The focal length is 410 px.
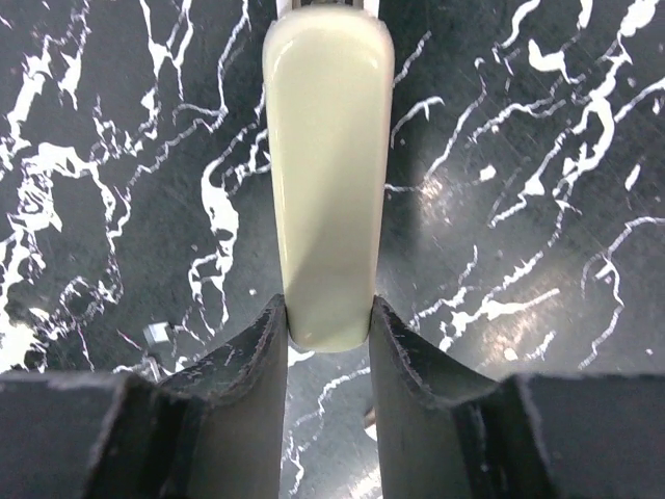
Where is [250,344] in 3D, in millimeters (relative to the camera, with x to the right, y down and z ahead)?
(-20, 21, 96)

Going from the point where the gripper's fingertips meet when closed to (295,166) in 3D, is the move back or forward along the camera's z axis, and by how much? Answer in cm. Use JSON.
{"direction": "back", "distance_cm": 5.1}

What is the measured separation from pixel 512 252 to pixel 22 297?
256 mm

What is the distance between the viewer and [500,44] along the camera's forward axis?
159 millimetres

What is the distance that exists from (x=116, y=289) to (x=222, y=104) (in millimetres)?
112

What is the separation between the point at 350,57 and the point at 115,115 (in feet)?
0.477

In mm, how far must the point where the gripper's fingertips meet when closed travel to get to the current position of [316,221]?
51

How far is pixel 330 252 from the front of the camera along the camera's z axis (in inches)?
4.44

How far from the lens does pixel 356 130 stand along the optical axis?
0.093m

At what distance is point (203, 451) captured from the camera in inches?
1.90

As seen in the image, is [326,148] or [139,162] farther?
[139,162]

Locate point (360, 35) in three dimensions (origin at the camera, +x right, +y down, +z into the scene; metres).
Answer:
(0.005, -0.044, 0.082)

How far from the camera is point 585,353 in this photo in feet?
0.644

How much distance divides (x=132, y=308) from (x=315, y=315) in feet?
0.446

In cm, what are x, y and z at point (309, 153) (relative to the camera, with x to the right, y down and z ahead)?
(-0.6, -2.4, 9.6)

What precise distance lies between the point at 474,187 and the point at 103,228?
179mm

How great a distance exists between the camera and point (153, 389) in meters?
0.036

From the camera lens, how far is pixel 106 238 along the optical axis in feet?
0.668

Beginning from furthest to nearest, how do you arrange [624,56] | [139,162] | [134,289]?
[134,289]
[139,162]
[624,56]

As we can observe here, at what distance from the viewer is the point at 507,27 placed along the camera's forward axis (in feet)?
0.514

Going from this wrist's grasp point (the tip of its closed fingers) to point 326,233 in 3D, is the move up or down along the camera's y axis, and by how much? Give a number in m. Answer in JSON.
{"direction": "up", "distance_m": 0.025}

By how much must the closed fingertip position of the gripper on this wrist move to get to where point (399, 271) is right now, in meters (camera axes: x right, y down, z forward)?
(0.031, -0.011, 0.044)

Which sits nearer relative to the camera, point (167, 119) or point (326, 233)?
point (326, 233)

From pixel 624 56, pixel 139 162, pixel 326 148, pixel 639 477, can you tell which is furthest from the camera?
pixel 139 162

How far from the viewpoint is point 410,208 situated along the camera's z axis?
183 millimetres

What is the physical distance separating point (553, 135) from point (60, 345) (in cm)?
27.3

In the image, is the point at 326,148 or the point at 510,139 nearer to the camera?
the point at 326,148
